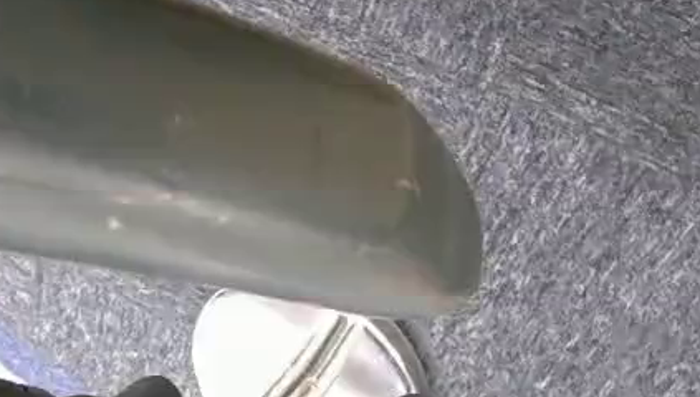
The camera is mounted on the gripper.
The surface at [676, 387] lies at roughly 0.70 m from the camera.
The actual distance between the surface at [356, 212] and the surface at [207, 308] is close to 0.72 m.
The surface at [207, 308] and the surface at [252, 12] differ in depth, and the closer of them is the surface at [252, 12].
Comparing how far the surface at [278, 119] and the surface at [207, 349] are from the camera, the farther is the surface at [207, 349].
When the surface at [535, 60] and the surface at [356, 212] are compared by distance to the camera, the closer is the surface at [356, 212].
